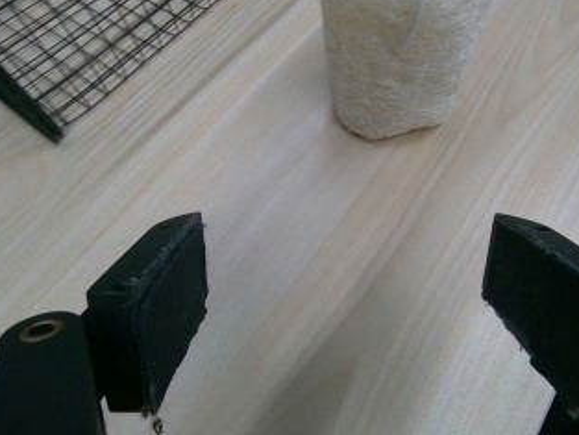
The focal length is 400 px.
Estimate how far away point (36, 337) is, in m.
0.06
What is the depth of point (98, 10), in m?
0.24
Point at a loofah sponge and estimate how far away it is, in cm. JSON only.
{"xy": [398, 32], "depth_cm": 13.5}
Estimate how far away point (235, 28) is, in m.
0.23
